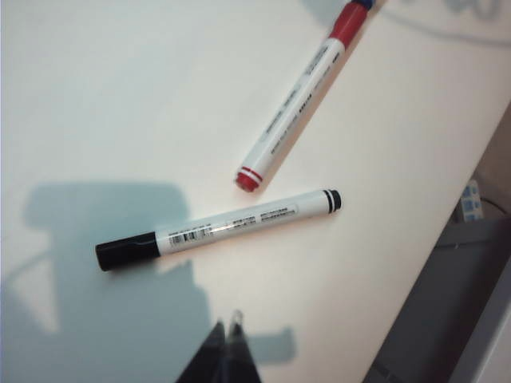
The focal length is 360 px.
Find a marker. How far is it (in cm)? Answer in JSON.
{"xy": [258, 163], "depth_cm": 21.6}
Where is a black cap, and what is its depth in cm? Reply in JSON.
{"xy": [120, 253], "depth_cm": 19.6}
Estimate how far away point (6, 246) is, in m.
0.198
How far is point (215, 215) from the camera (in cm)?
21.4
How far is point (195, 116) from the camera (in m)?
0.225
